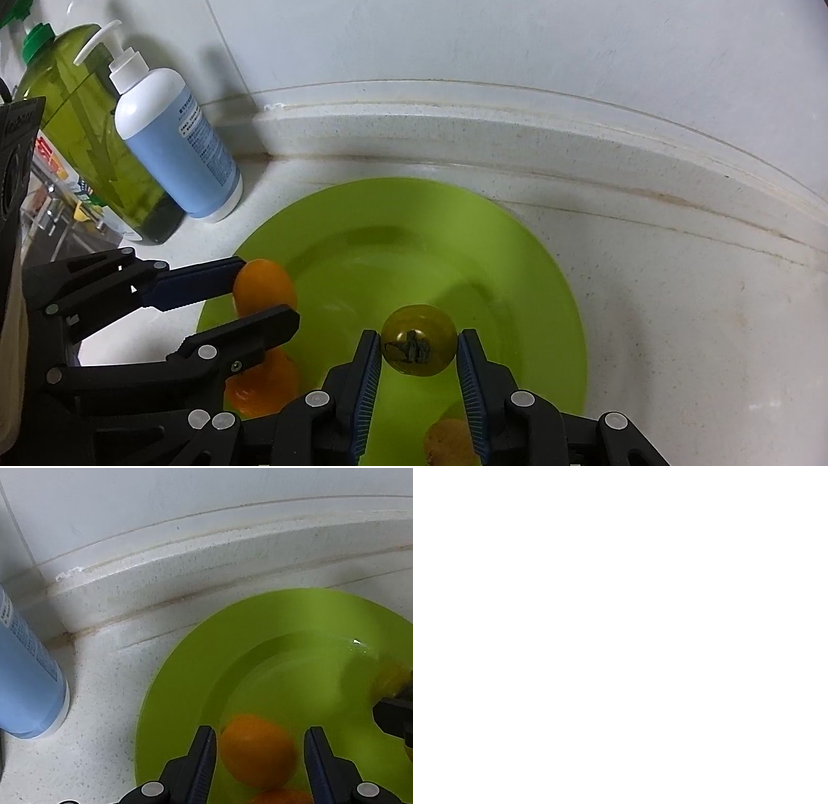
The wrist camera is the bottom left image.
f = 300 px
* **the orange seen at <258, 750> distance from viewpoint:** 10 cm
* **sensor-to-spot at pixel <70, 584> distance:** 19 cm
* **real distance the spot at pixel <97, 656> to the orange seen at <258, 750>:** 15 cm
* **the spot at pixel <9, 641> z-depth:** 12 cm
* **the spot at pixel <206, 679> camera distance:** 17 cm
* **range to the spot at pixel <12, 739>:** 17 cm
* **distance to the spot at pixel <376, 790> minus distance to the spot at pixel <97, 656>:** -14 cm
